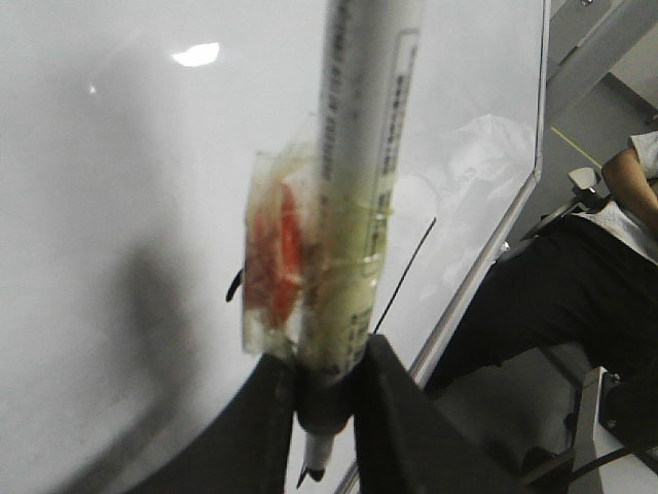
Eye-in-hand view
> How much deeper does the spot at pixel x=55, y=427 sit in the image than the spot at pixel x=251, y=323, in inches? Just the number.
0.9
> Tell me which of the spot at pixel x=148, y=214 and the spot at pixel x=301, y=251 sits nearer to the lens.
spot at pixel x=301, y=251
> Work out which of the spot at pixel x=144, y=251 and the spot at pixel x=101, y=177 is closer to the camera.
spot at pixel x=101, y=177
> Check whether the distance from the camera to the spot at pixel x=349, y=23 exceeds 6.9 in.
no
